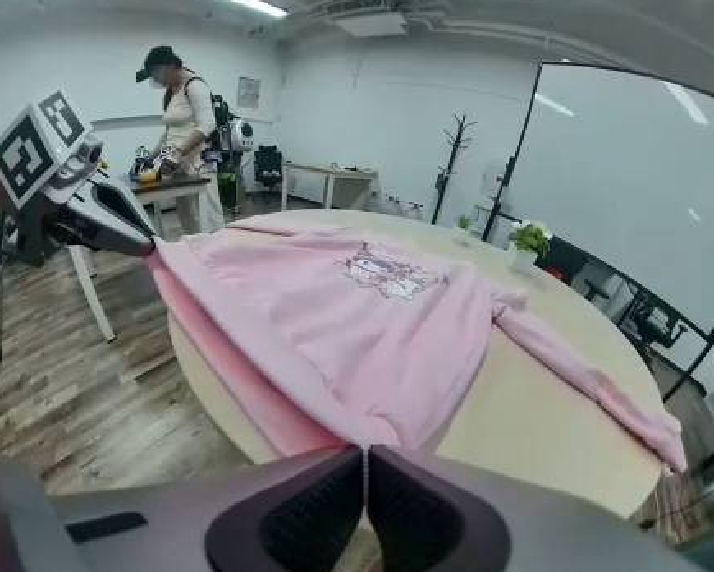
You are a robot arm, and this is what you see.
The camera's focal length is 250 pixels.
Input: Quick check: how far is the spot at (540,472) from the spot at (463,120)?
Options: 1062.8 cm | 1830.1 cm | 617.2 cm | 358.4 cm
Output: 358.4 cm
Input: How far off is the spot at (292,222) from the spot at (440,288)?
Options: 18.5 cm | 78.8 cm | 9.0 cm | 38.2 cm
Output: 38.2 cm
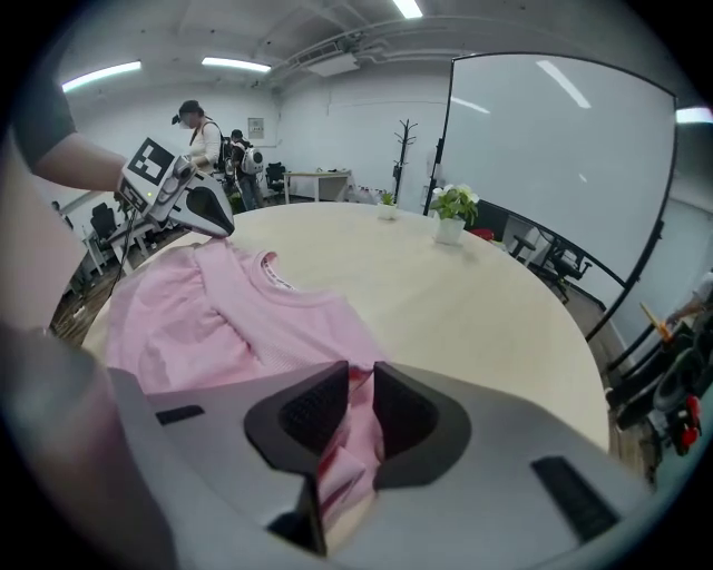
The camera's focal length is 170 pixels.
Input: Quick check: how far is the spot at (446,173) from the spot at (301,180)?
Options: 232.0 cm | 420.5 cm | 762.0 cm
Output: 420.5 cm
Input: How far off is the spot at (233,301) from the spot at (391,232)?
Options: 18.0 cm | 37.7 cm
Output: 37.7 cm
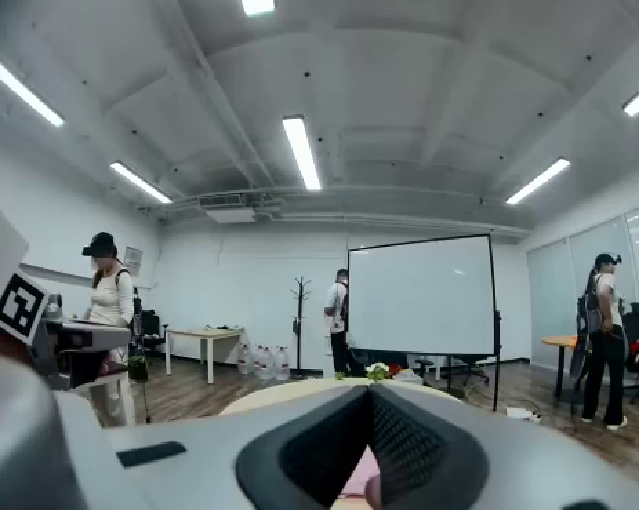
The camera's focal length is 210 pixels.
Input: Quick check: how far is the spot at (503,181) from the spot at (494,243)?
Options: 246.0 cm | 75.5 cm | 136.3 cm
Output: 136.3 cm
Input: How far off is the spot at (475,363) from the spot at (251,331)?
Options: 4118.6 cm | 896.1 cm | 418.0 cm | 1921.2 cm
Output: 418.0 cm
